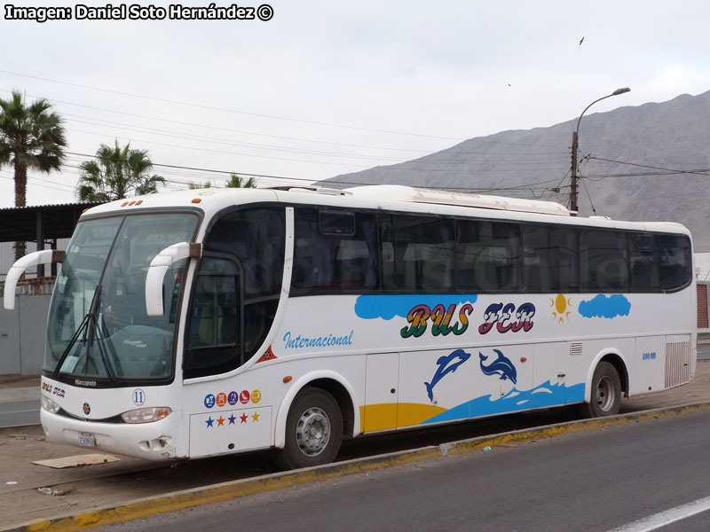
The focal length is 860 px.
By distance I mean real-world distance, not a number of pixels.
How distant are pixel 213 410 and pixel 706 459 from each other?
5.89 m

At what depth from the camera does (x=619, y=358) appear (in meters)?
14.2

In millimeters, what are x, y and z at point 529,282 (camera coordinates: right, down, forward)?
(2531, 238, 12555)

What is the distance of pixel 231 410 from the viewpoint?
346 inches

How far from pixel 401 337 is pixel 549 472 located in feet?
7.84

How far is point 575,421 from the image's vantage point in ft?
41.4

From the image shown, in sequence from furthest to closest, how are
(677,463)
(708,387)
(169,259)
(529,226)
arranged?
(708,387) → (529,226) → (677,463) → (169,259)

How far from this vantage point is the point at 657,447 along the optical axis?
36.6 feet

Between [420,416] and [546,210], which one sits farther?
[546,210]

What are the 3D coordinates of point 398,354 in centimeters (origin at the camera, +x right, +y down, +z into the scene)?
(54, 109, 1064)

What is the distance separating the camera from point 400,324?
10.7 metres

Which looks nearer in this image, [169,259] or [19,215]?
[169,259]

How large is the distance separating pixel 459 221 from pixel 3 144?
87.2ft

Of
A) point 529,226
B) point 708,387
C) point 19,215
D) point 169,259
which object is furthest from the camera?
point 19,215

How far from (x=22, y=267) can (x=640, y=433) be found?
8.62 meters

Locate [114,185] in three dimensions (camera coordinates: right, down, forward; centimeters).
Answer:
(-1005, -335, 3606)

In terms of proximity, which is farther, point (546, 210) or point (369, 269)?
point (546, 210)

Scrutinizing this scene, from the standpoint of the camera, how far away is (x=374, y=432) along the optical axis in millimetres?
10305

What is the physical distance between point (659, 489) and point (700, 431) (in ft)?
14.1

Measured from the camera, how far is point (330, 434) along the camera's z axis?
387 inches

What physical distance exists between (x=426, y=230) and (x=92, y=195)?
27.2m

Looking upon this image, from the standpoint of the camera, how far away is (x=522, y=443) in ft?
37.7

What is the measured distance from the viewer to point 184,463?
1041 centimetres
